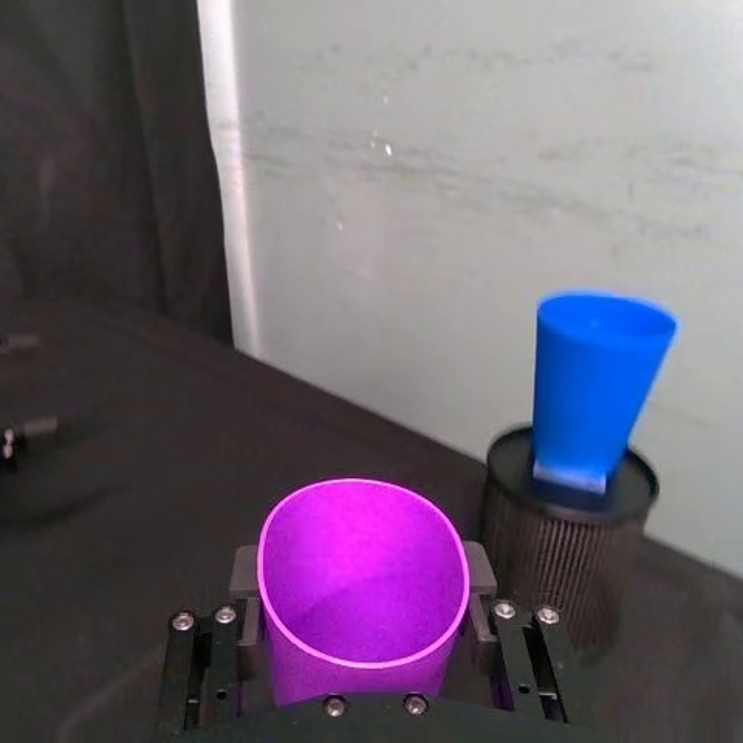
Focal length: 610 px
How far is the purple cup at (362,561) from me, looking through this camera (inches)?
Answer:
Roughly 6.8 inches.
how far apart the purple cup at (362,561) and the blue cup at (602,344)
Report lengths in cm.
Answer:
Roughly 16.2 centimeters.
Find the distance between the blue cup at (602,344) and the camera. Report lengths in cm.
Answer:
Roughly 26.7 centimeters.
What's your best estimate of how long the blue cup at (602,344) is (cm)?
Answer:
Roughly 10.1 centimeters.
